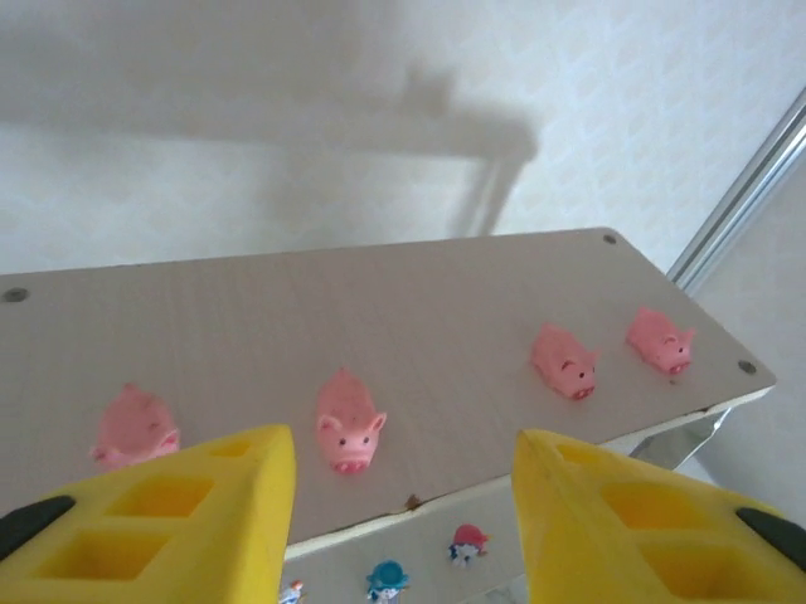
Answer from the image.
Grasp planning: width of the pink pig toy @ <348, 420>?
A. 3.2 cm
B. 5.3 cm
A.
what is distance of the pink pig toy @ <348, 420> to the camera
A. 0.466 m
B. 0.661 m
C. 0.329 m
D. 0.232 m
D.
